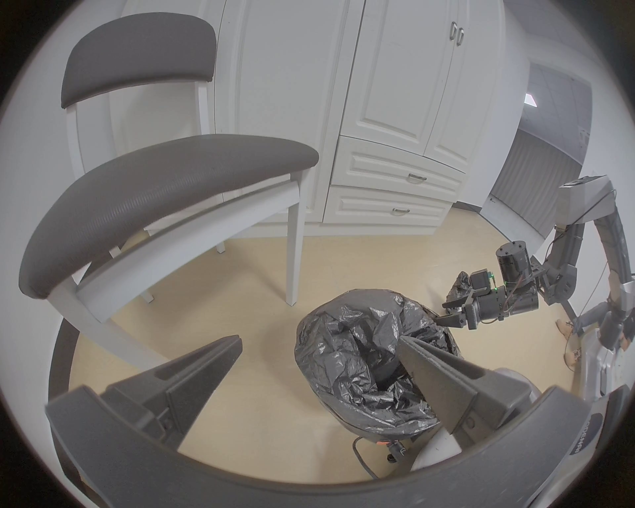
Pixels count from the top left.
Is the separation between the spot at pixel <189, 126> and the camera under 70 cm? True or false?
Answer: true
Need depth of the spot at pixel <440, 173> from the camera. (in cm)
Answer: The camera is 67.0 cm from the spot at pixel <440, 173>.
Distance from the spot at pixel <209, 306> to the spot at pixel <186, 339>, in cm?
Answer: Around 12.2 cm.
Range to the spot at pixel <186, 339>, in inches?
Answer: The depth is 14.9 in.
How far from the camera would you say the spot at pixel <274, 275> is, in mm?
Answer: Looks like 603 mm.
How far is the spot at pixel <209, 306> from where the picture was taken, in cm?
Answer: Its depth is about 46.9 cm.
